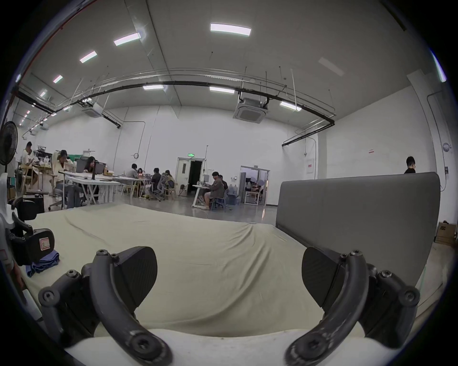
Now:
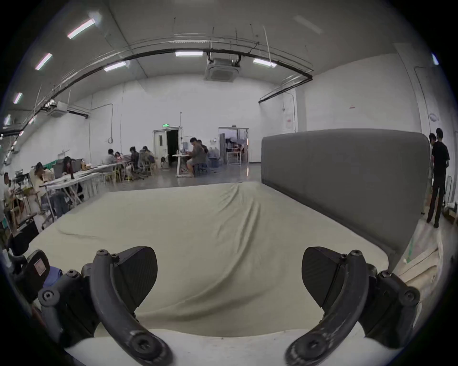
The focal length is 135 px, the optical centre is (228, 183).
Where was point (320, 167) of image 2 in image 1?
[334, 215]
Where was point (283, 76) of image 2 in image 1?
[307, 121]
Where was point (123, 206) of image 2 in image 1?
[136, 221]
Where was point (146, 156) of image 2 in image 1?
[167, 180]
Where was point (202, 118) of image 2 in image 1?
[227, 154]
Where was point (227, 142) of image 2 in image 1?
[247, 181]
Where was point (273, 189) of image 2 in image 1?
[286, 234]
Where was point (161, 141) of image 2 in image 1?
[184, 169]
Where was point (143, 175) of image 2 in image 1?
[160, 198]
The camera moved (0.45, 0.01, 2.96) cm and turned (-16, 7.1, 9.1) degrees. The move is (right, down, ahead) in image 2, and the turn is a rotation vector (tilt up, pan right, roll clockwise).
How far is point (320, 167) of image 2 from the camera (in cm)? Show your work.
Same point in image 1: (334, 215)
Lens distortion: too large to triangulate
Depth ≈ 69.3 cm
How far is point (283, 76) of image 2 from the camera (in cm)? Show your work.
Same point in image 1: (307, 121)
Lens distortion: too large to triangulate
Depth ≈ 577.8 cm
